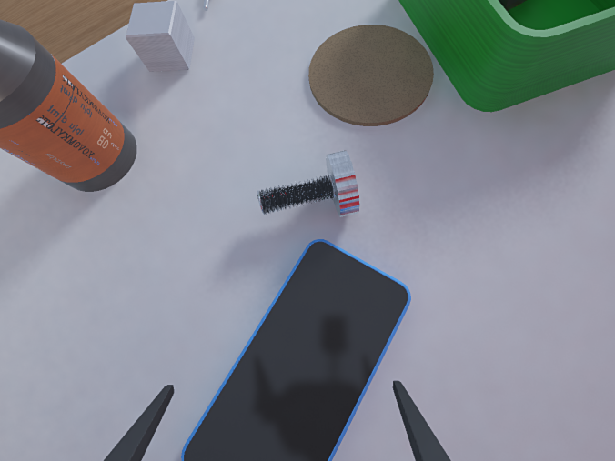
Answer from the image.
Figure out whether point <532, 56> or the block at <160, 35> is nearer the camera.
Point <532, 56>
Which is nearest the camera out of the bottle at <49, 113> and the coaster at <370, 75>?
The bottle
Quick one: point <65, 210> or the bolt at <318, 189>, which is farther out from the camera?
Point <65, 210>
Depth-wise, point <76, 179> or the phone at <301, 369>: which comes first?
The phone at <301, 369>
